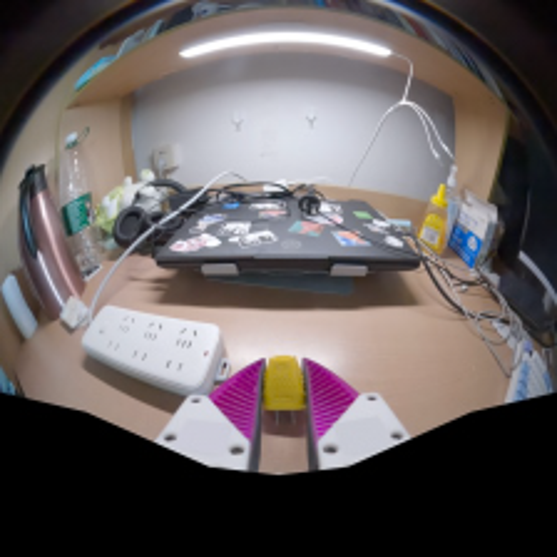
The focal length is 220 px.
<question>please estimate depth for the power strip at (160, 346)
Reply in plain English.</question>
<answer>17.5 centimeters.</answer>
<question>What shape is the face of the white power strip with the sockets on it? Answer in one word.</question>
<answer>Rectangular</answer>
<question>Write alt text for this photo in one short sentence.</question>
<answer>A gripper with purple and white jaws reaches over a cluttered wooden desk lit by a light bar.</answer>
<question>In this picture, how far from the camera is the yellow bottle at (438, 217)? Reply in plain English.</question>
<answer>The depth is 33.1 centimeters.</answer>
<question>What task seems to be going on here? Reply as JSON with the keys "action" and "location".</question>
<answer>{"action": "gripping a small yellow object between the jaws", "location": "desk"}</answer>
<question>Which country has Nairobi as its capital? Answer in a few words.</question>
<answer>Kenya</answer>
